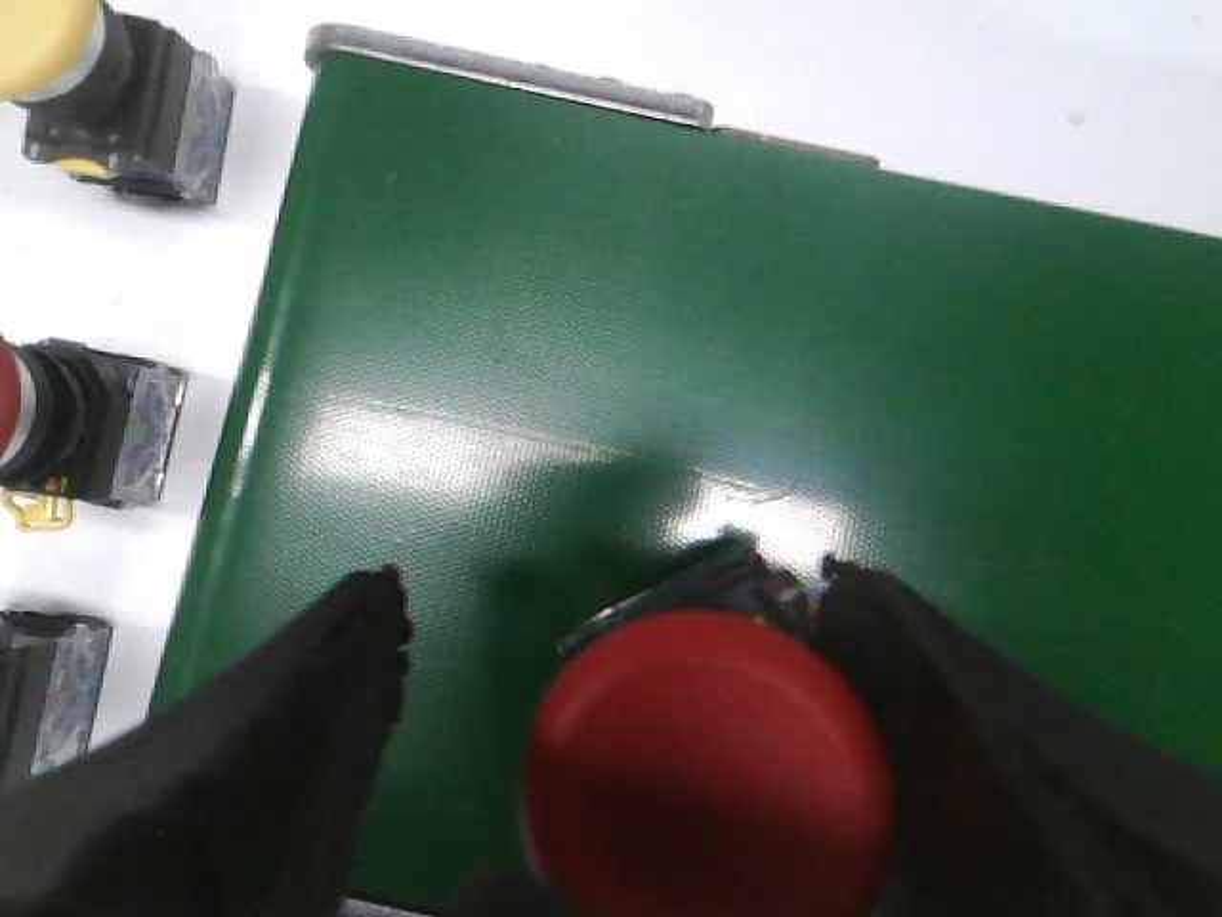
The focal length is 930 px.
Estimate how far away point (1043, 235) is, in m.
0.175
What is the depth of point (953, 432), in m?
0.172
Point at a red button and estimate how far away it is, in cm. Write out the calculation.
Position in the image: (711, 774)
Opposite edges: (527, 764), (886, 764)
Span in pixels = 886 - 527 = 359 px
Physical span ≈ 3.7 cm
Distance from the camera = focal length × physical span / span in pixels = 930 × 3.7 / 359 = 9.6 cm
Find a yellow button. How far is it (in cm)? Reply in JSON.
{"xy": [44, 33], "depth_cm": 17.5}
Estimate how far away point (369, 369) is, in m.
0.175
